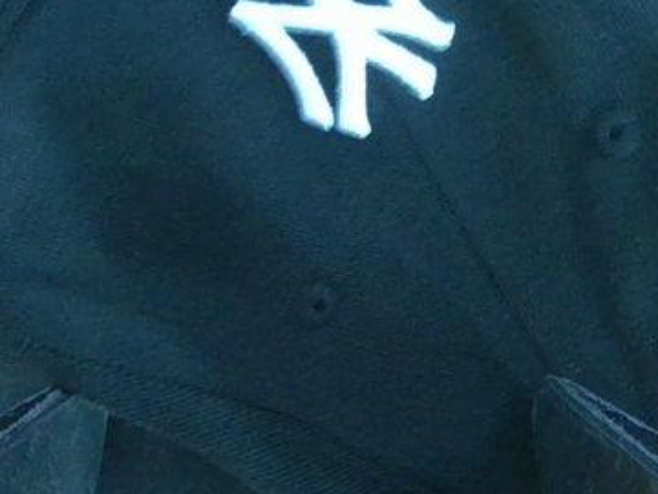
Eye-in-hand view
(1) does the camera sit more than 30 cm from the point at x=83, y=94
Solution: No
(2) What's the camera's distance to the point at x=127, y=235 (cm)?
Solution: Maybe 15.0 cm.
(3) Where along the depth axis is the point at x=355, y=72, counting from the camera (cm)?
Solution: 16.1 cm or so.
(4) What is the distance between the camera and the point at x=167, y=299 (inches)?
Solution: It's roughly 6.0 in from the lens.
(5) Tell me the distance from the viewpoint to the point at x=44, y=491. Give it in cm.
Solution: Depth: 11.3 cm.
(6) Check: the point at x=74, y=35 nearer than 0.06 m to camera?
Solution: No
